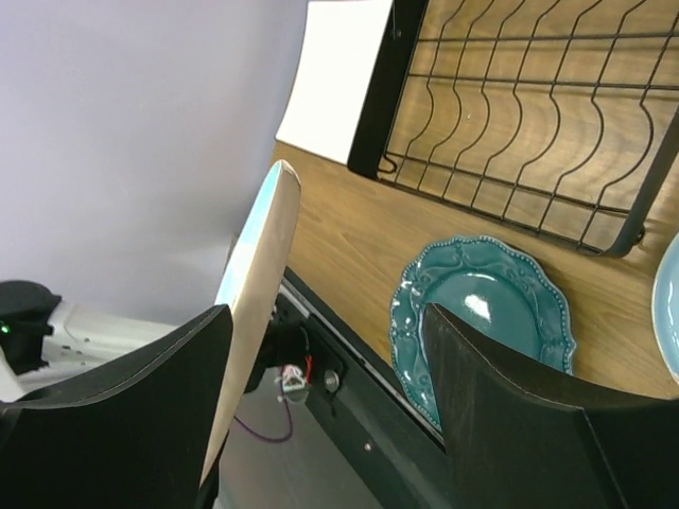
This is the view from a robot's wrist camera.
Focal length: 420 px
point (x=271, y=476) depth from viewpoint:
68.7 cm.
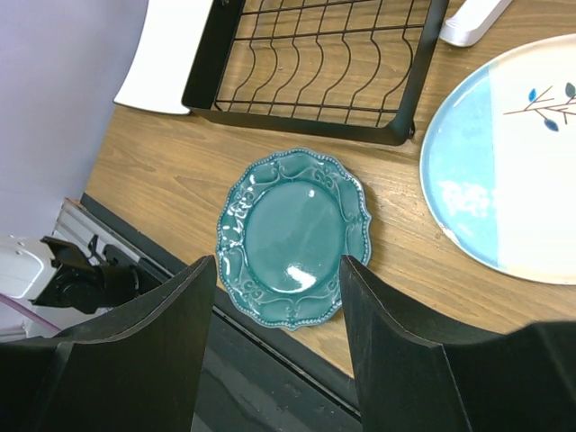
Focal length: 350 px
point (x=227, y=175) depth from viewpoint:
49.0 cm.
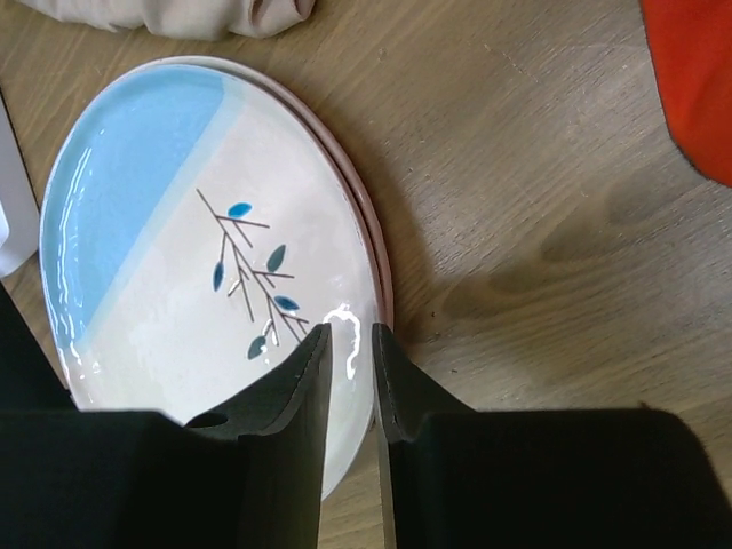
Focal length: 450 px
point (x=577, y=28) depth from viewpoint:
13.5 cm.
